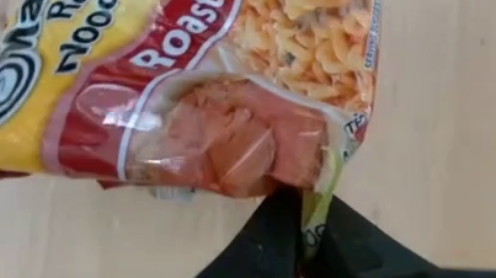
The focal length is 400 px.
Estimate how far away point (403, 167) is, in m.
0.16
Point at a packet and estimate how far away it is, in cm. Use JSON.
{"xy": [184, 74], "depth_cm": 8.2}
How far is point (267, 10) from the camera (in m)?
0.09
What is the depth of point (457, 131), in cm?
16.3
